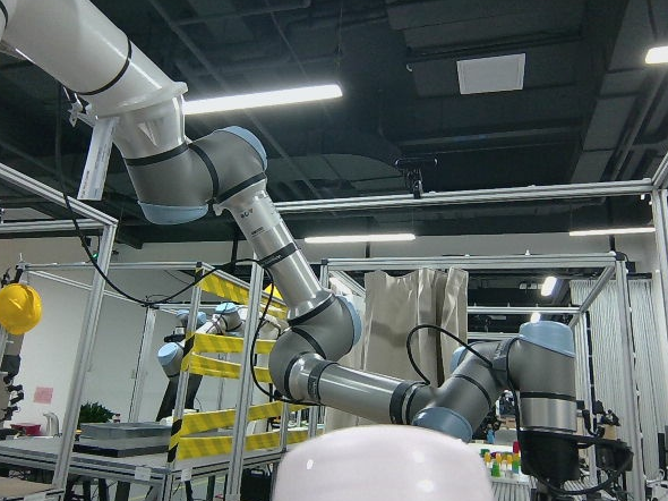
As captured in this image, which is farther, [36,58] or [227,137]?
[227,137]

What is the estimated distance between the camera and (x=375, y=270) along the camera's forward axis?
2.31 meters

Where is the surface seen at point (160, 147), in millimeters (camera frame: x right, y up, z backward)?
(-298, 176, -896)

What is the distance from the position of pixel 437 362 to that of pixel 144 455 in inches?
65.92

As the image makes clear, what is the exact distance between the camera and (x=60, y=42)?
709 mm

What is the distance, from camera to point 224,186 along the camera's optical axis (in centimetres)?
99.1

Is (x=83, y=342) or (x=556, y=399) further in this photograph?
(x=83, y=342)

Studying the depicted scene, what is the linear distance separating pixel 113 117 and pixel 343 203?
90.2cm

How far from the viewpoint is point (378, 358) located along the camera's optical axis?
6.990 feet

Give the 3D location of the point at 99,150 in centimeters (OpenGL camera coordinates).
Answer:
(-37.5, 16.0, -83.5)

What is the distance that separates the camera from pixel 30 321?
2747mm

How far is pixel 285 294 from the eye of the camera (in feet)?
3.38

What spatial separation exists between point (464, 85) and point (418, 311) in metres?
3.04

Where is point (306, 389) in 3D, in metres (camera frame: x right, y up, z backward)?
(-0.048, -0.240, -0.910)

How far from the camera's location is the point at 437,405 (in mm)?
750

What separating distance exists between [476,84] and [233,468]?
3.88 m

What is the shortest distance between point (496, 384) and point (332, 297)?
0.35 meters

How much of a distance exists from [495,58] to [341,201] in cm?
307.2

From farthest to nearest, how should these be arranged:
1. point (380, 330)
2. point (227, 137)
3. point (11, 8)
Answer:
1. point (380, 330)
2. point (227, 137)
3. point (11, 8)

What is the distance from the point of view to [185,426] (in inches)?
93.50

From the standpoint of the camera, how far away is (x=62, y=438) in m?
1.77

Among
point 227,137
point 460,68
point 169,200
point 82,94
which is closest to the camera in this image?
point 82,94

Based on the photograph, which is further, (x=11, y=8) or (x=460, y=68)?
(x=460, y=68)
